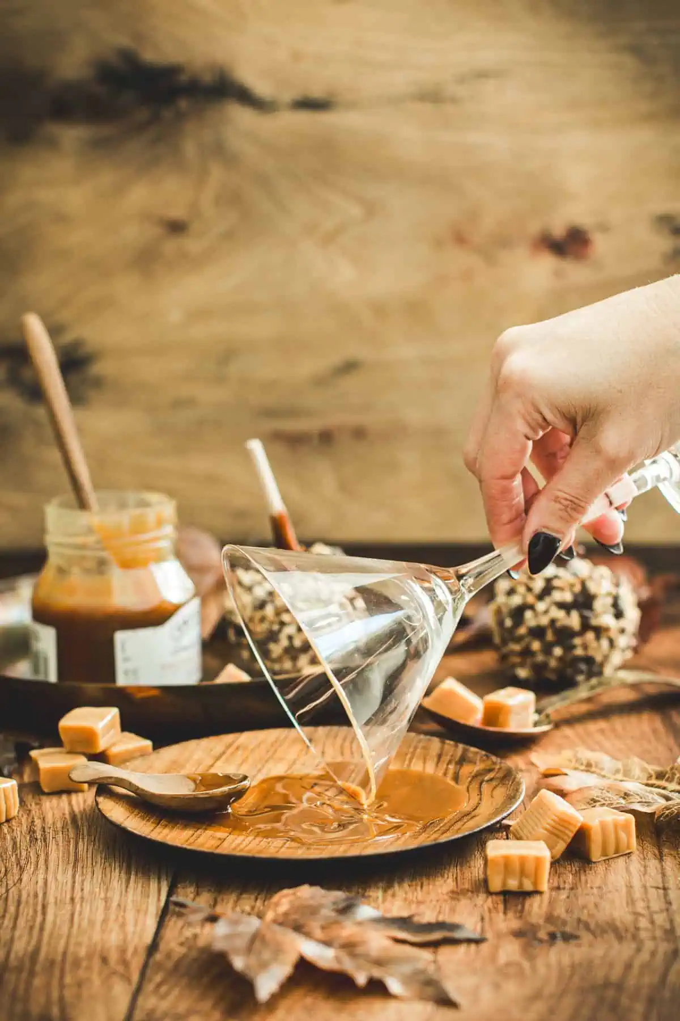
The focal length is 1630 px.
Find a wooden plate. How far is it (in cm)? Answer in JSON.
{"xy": [296, 758], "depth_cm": 71.5}
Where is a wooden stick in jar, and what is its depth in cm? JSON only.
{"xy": [58, 408], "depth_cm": 81.9}
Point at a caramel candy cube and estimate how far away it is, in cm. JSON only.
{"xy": [548, 822], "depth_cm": 63.2}
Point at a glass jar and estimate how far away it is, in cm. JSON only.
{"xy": [114, 597], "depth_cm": 78.7}
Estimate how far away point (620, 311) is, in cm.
66.3
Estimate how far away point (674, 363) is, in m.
0.653
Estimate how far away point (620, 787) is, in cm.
68.5
